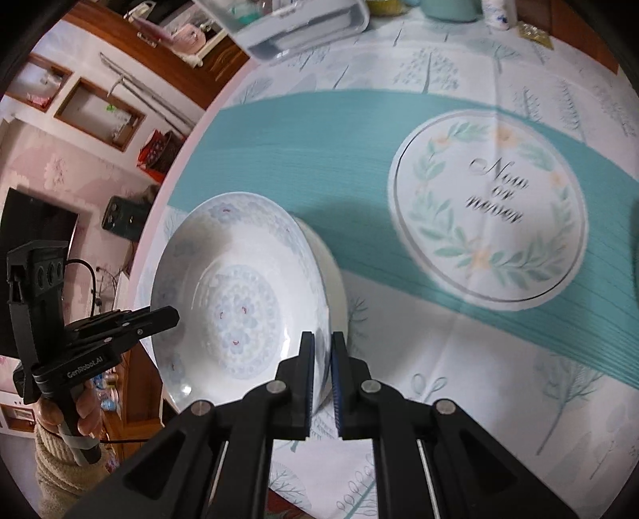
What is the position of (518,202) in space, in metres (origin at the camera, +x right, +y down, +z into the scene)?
(0.169, -0.062, 0.151)

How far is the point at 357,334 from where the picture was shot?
0.193 meters

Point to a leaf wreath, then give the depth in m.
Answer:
(491, 208), 0.162 m

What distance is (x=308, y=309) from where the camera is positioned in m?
0.139

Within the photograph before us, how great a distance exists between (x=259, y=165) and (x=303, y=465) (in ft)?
1.148

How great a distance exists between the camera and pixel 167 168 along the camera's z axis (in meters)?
1.082

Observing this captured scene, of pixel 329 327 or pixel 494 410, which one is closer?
pixel 329 327

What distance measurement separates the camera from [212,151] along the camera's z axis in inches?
13.93

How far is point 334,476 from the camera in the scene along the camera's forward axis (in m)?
0.170

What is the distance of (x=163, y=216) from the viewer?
0.385m

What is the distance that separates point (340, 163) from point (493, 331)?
0.211 metres

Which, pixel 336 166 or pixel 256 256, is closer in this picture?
pixel 256 256

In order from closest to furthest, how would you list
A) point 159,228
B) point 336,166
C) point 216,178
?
point 336,166 < point 216,178 < point 159,228

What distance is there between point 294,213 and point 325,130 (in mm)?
113

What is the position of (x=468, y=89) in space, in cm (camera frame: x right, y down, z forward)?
(17.3, -21.7, 18.3)

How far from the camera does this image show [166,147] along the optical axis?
98.3cm

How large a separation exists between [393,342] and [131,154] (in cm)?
168.0

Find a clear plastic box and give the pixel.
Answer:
(295, 24)

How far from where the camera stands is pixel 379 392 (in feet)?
0.232
